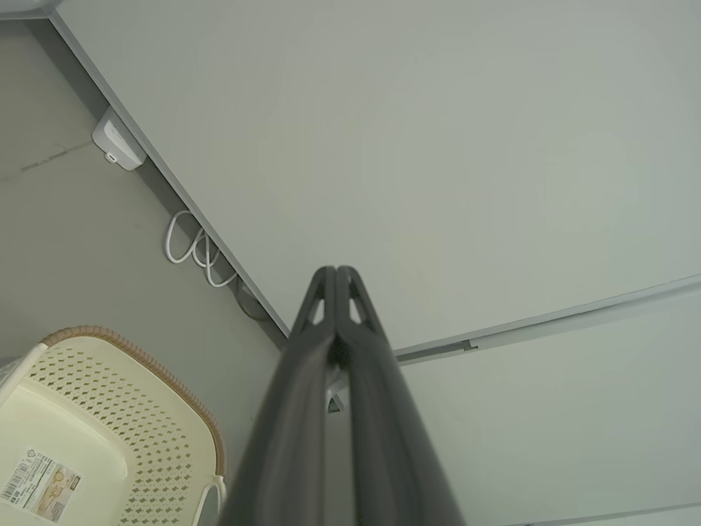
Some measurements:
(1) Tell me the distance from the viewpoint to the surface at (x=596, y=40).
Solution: approx. 50.2 centimeters
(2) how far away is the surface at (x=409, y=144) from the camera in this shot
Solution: approx. 61.2 centimeters
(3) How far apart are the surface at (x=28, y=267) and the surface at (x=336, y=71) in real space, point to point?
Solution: approx. 52.3 centimeters
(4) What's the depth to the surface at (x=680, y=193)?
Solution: approx. 63.3 centimeters
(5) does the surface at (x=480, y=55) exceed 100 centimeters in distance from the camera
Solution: no
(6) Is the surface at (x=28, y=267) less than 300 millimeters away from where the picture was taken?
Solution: no
